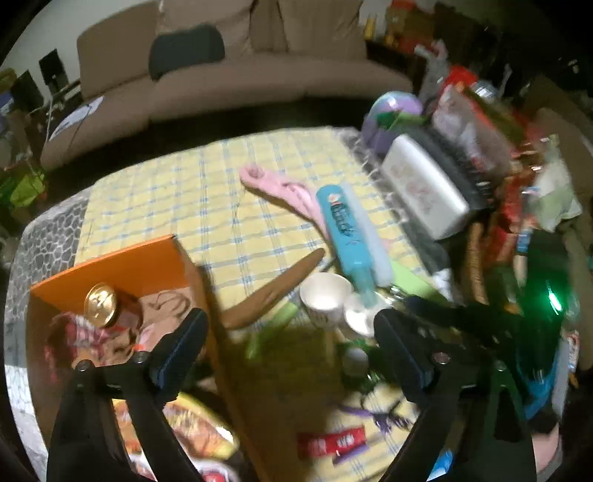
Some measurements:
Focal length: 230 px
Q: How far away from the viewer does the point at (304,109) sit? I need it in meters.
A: Looks like 0.84m.
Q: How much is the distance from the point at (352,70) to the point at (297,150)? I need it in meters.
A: About 0.84m, straight-line.
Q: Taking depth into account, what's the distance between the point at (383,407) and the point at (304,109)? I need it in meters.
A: That's roughly 0.99m.
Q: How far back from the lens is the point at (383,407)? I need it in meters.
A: It's roughly 0.20m from the lens.
